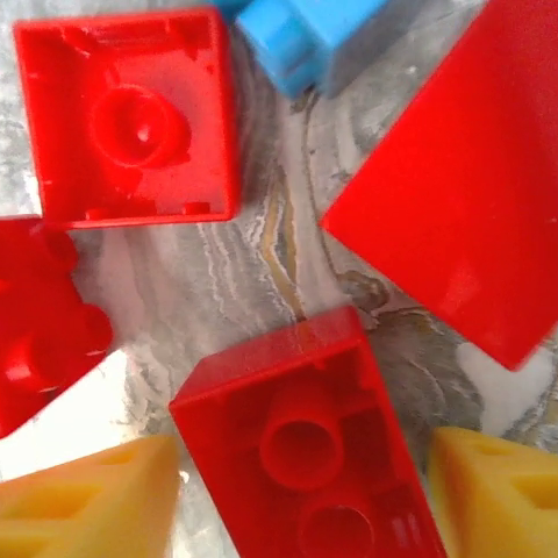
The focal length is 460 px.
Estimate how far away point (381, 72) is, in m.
0.080
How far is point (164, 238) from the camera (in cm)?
8.8
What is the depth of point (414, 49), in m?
0.079
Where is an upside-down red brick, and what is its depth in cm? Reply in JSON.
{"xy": [308, 442], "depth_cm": 7.6}
